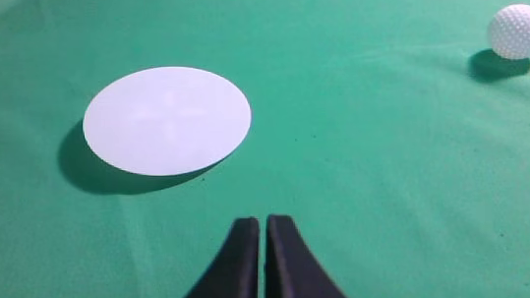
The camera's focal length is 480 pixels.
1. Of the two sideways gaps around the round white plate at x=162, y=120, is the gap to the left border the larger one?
No.
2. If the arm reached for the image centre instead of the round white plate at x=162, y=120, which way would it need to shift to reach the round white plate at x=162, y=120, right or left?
Left.
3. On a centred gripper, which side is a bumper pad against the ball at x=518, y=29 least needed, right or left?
Left.
